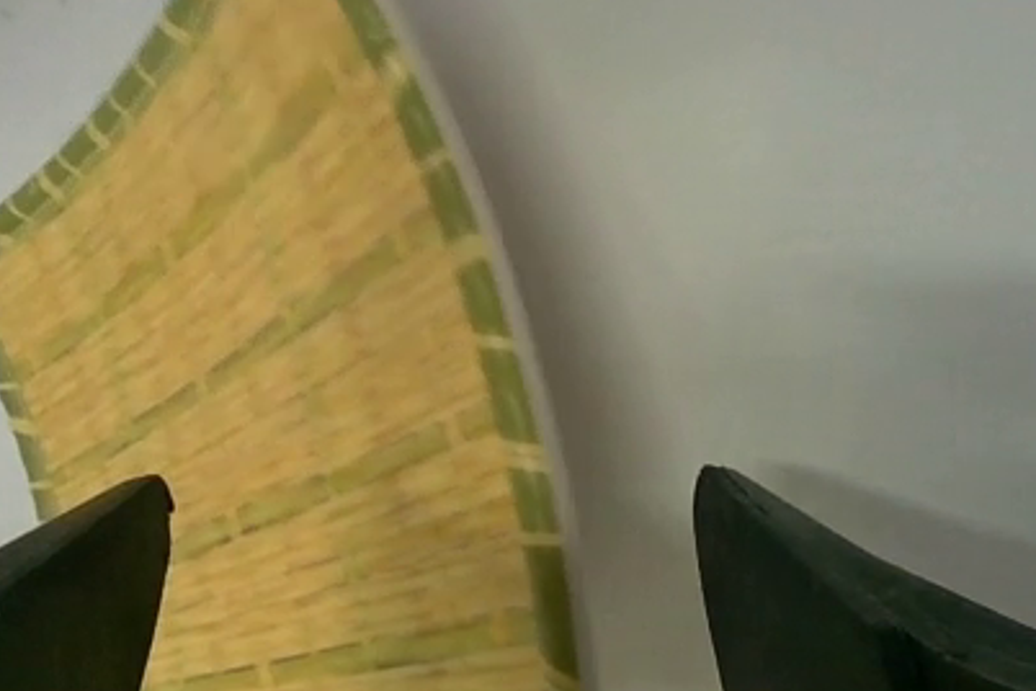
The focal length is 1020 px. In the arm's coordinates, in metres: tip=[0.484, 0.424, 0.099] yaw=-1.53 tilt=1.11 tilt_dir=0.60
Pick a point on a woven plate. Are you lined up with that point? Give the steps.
Woven plate: pixel (235, 300)
Going straight down, the gripper lands at: (484, 489)
Error right in the image ≈ -0.078 m
Error up in the image ≈ 0.032 m
Image right, in the arm's axes = (cos(yaw), sin(yaw)) = (cos(-1.53), sin(-1.53)) = (0.041, -0.999)
Image up, in the arm's axes = (-sin(yaw), cos(yaw)) = (0.999, 0.041)
Move = error right * image right + error up * image up = -0.078 * (0.041, -0.999) + 0.032 * (0.999, 0.041) = (0.029, 0.079) m
New position = tip + move = (0.484, 0.424) + (0.029, 0.079) = (0.513, 0.503) m
Length of the move = sqrt(0.029^2 + 0.079^2) = 0.084 m
Lined up (within 0.02 m)? 0.084 >= 0.02, so no
